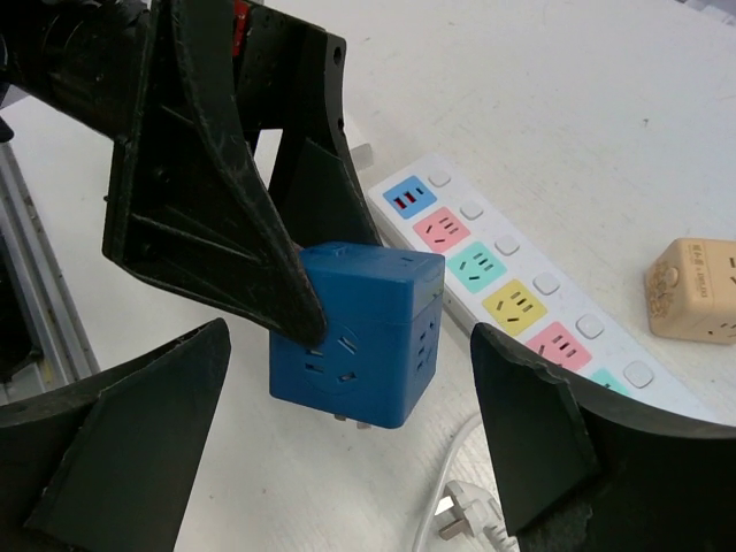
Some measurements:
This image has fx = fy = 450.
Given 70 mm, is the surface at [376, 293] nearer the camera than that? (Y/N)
N
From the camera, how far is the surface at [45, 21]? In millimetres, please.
182 mm
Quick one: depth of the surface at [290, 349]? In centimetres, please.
17.7 cm
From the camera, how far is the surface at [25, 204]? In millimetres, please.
466 mm
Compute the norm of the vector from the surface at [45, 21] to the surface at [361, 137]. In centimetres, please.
26.6 cm
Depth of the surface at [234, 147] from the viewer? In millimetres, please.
148 mm
